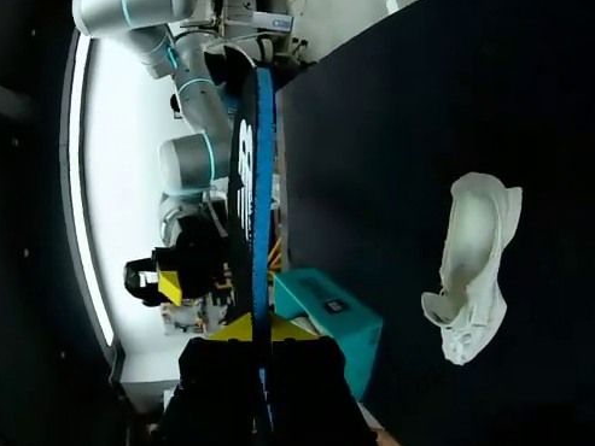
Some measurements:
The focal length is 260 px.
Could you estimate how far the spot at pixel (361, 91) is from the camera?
Somewhere near 0.52 metres.
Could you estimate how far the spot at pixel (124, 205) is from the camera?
Depth: 2.57 metres.
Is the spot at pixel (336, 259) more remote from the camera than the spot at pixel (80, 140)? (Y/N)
N
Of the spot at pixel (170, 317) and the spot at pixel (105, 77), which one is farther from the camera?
Farther: the spot at pixel (170, 317)
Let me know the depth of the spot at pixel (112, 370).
Approximately 2.38 metres.
